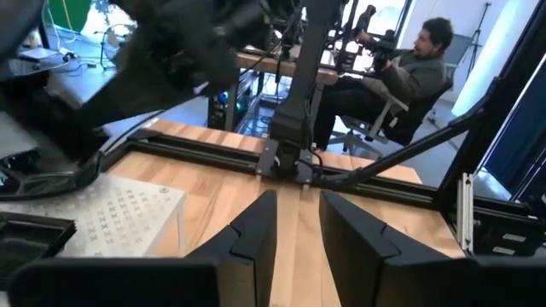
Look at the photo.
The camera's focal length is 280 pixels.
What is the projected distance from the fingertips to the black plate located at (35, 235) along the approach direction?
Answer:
Around 9.1 cm forward.
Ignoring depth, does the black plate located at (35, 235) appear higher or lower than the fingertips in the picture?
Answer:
The black plate located at (35, 235) is lower in the picture.
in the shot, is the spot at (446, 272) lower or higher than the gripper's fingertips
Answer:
The spot at (446, 272) is lower in the shot.
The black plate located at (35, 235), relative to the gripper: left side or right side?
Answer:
Pretty sure it's left.
